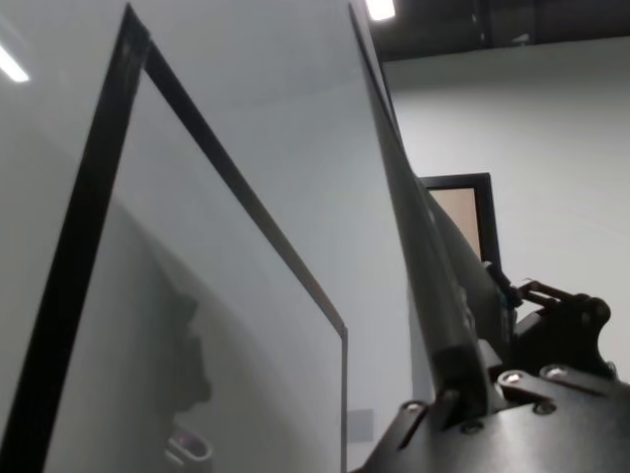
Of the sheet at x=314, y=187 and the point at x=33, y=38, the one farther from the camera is the sheet at x=314, y=187.
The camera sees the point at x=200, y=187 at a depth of 256mm.
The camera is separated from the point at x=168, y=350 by 218mm.
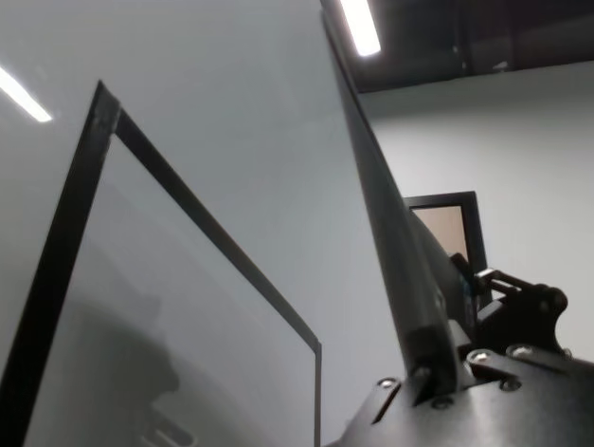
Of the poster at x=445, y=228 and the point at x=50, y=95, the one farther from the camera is the poster at x=445, y=228.
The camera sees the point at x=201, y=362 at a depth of 291mm.
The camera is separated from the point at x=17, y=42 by 205mm.
